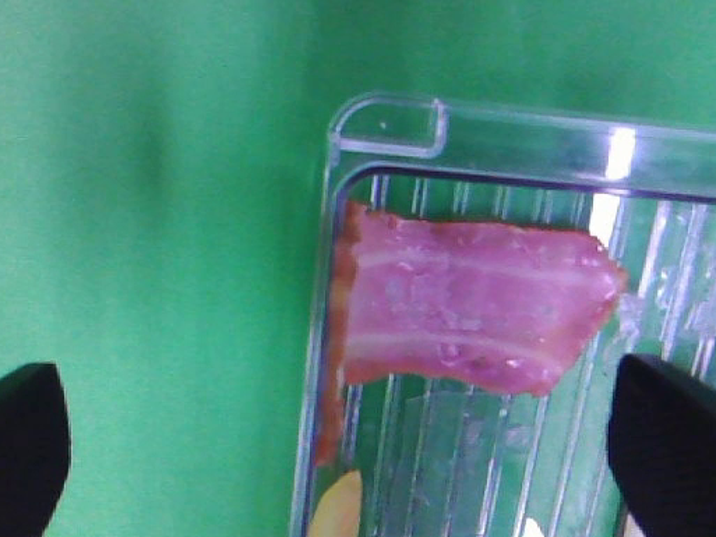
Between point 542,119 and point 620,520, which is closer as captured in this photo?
point 542,119

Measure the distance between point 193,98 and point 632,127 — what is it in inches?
4.49

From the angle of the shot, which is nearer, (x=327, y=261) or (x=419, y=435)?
(x=327, y=261)

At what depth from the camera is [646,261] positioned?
194mm

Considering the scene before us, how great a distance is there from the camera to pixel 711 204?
191mm

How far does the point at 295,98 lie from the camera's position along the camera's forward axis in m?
0.170

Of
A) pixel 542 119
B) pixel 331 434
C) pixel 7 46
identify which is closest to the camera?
pixel 7 46

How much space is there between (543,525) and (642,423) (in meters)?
0.120

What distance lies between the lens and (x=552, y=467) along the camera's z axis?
21.4 centimetres

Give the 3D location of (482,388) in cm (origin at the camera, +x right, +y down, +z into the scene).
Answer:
(3.6, 3.4, 20.2)

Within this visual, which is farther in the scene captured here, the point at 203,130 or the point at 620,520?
the point at 620,520

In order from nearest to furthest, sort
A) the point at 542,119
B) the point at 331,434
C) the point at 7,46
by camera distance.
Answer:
the point at 7,46, the point at 542,119, the point at 331,434

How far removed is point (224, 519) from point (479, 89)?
0.468 feet

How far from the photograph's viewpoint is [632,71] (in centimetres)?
17.8

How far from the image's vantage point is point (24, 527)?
10.6cm

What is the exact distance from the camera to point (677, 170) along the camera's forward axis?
0.612ft

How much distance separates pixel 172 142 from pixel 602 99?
11.1 cm

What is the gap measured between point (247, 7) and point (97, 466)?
0.435ft

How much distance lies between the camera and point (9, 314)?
0.591ft

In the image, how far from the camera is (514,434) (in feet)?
0.683

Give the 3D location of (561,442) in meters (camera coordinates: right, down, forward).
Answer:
(0.060, 0.051, 0.211)

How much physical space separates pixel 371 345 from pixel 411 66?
0.072 metres

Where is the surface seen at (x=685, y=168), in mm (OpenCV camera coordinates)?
(87, -27, 187)
